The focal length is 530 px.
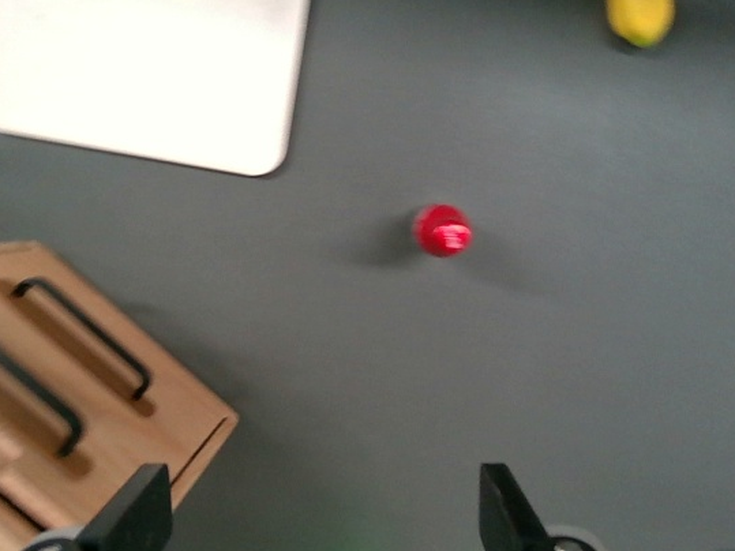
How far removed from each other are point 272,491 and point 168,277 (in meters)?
0.31

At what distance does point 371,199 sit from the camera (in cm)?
63.0

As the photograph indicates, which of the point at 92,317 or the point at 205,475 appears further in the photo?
the point at 205,475

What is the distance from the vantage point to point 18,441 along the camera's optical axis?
368mm

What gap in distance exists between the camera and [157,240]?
644 mm

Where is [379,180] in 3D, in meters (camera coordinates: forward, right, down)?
(0.627, 0.014, -0.112)

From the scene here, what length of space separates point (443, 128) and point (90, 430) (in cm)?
47.9

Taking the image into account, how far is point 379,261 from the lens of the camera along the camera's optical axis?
64.0 centimetres

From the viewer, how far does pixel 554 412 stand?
0.66 meters

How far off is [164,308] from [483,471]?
0.60 metres

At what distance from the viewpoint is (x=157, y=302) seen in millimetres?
655

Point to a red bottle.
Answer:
(443, 231)

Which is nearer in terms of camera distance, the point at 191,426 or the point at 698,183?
the point at 191,426

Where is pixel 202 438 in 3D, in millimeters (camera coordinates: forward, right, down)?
(560, -180, 178)

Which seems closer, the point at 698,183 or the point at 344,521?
the point at 698,183

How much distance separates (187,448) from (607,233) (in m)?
0.53

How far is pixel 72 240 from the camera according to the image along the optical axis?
64.8 centimetres

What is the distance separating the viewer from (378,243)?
2.090 ft
